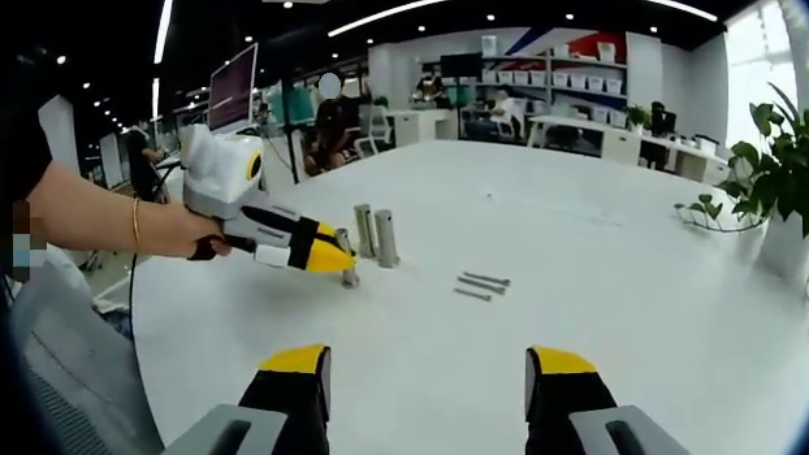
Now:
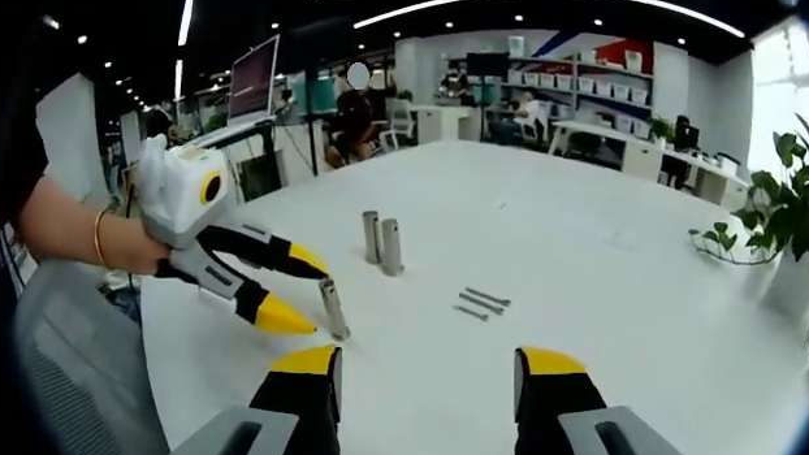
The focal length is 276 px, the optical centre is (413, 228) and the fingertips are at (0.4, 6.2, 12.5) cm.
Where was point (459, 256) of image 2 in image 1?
[453, 244]
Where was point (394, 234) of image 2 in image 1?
[388, 225]
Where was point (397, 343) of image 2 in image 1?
[399, 331]
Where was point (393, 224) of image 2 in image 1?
[386, 214]
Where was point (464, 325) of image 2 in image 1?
[464, 307]
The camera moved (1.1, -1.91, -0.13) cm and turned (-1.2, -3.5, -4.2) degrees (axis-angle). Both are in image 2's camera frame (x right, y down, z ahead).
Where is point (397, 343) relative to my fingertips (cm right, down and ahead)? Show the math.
In image 1: (399, 331)
Lens distortion: too large to triangulate
Depth: about 23.0 cm
Right of the camera: about -1.5 cm
Down from the camera: about 10.3 cm
Offset = (right, down, depth) - fingertips = (-1.5, 10.3, 23.0) - (0.4, 6.2, 12.5) = (-1.9, 4.1, 10.5) cm
Between the fingers? no
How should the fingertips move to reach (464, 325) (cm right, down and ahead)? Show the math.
In image 1: (464, 307)
Lens distortion: too large to triangulate
Depth: about 24.8 cm
Right of the camera: about 4.8 cm
Down from the camera: about 9.2 cm
Offset = (right, down, depth) - fingertips = (4.8, 9.2, 24.8) - (0.4, 6.2, 12.5) = (4.4, 3.0, 12.3) cm
Between the fingers? no
